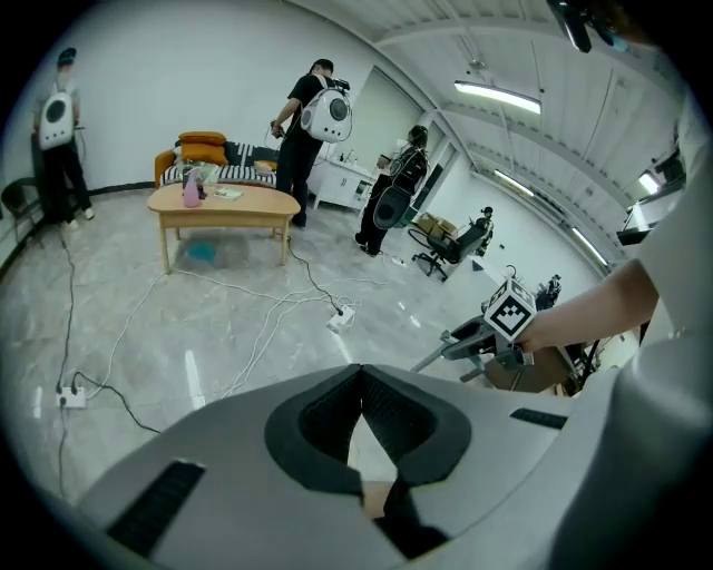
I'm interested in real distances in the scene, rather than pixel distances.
- How far off is pixel <369, 323> from pixel <461, 297>? No need to be exact. Reply in plain English.
- A straight line from pixel <461, 297> to pixel <369, 323> would be 6 feet long.
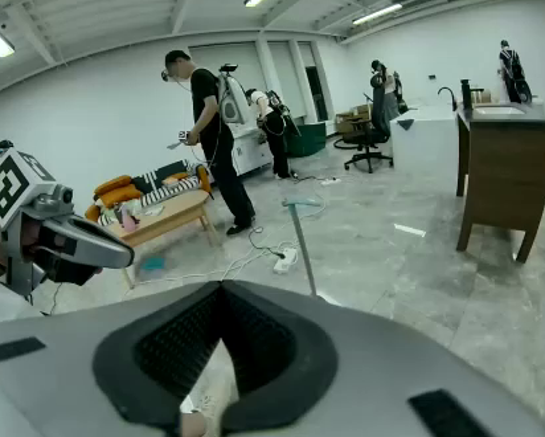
- How far off is pixel <248, 20> from pixel <376, 239>? No need to be exact. Reply in plain English.
- A straight line from pixel <376, 239> to pixel <248, 20> would be 14 feet long.
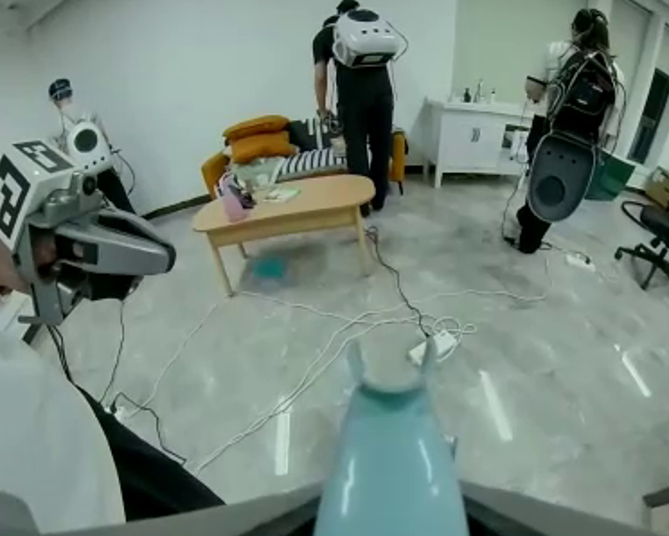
- How far off is pixel <642, 312> from pixel <592, 335>? No need to be exact. Reply in plain English.
- A straight line from pixel <592, 335> to pixel <642, 312> would be 2 feet long.
